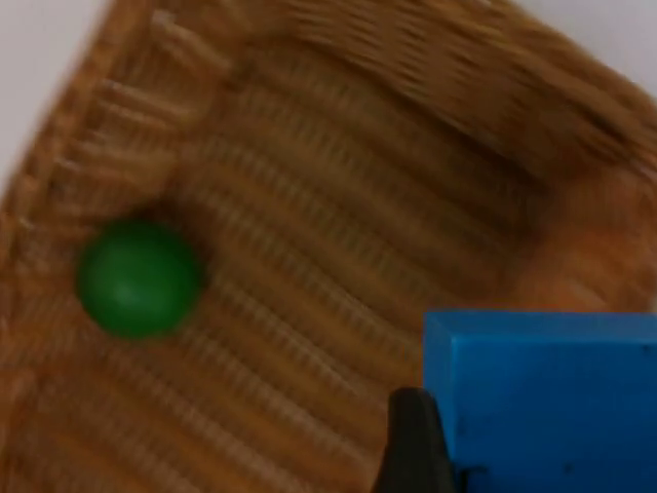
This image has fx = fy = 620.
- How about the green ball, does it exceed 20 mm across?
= Yes
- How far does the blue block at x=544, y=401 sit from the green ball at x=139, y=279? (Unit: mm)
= 150
